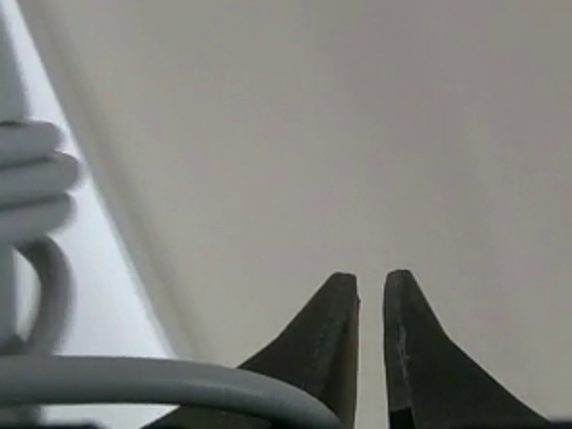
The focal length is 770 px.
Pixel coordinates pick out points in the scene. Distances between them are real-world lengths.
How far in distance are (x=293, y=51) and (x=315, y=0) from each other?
38mm

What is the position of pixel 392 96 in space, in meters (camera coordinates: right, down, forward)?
(0.069, -0.077, 0.492)

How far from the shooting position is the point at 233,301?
0.622m

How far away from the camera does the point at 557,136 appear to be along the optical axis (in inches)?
17.73

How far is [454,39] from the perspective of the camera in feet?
1.504

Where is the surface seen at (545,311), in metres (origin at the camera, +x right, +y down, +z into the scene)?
(0.174, 0.065, 0.498)

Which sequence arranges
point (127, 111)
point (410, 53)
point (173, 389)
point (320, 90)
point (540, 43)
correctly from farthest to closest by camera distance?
point (127, 111), point (320, 90), point (410, 53), point (540, 43), point (173, 389)

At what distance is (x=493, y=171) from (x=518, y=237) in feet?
0.157

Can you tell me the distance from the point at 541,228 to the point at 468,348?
0.363 ft

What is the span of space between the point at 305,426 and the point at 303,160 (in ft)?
1.523

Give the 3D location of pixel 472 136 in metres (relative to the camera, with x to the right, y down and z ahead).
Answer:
(0.118, -0.049, 0.476)

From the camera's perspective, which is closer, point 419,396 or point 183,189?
point 419,396

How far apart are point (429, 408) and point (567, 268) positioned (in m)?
0.432

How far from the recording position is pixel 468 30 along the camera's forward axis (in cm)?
45.2

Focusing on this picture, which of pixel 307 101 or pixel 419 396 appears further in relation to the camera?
pixel 307 101

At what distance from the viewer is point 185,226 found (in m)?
0.616

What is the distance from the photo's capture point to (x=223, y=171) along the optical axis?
22.73 inches

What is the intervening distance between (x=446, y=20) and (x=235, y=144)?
0.184m

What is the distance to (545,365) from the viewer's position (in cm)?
51.3

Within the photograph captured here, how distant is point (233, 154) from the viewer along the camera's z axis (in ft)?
1.864

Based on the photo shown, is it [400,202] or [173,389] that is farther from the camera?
[400,202]

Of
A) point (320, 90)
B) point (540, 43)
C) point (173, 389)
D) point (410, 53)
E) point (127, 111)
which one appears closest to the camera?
point (173, 389)

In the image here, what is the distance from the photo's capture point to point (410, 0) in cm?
46.3
